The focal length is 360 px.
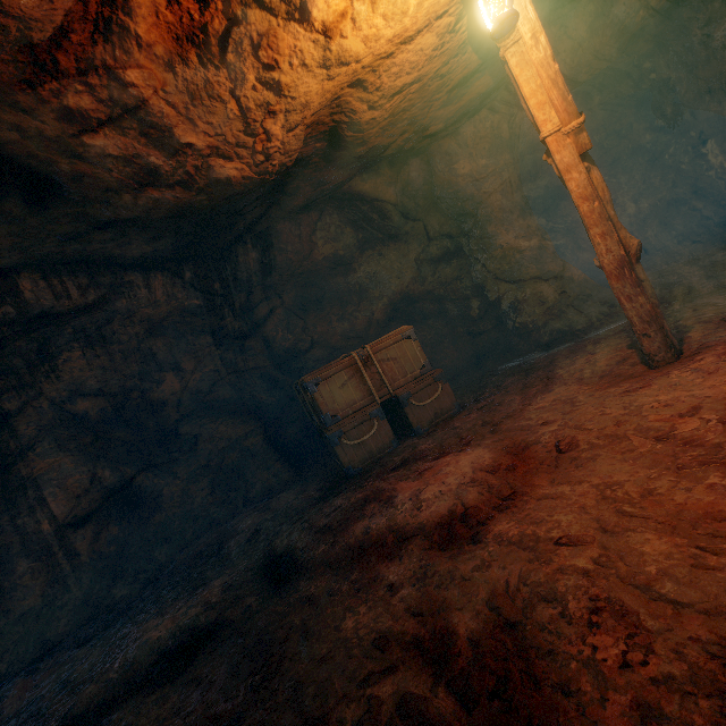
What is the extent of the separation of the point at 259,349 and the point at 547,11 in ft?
27.3

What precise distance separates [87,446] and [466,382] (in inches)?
297

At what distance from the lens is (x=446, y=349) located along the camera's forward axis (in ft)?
32.1

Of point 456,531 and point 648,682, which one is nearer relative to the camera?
point 648,682

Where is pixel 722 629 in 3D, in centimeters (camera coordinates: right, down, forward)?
(137, 101, 138)

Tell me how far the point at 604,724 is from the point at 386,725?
94 cm

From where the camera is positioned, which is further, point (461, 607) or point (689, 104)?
point (689, 104)

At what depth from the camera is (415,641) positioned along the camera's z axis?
7.17ft

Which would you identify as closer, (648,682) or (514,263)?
(648,682)

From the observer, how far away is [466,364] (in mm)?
9578

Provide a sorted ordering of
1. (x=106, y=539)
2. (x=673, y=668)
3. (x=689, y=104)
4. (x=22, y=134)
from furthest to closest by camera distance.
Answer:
1. (x=689, y=104)
2. (x=106, y=539)
3. (x=22, y=134)
4. (x=673, y=668)

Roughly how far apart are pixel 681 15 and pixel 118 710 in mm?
13104

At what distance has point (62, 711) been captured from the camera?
10.5 ft

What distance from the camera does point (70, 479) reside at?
598 centimetres

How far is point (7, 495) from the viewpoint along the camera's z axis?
573 centimetres

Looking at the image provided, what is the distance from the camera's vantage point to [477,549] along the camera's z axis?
259 cm

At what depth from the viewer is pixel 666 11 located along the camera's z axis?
6.79 metres

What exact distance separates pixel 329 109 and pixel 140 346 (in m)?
5.98

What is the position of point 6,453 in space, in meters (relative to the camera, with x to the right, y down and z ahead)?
(-5.81, 1.47, 5.91)

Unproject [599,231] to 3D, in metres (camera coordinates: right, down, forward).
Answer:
(2.61, -1.44, 4.00)

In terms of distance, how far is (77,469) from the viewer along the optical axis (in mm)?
6051

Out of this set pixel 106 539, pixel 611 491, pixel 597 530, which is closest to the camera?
pixel 597 530

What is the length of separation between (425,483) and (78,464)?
591cm
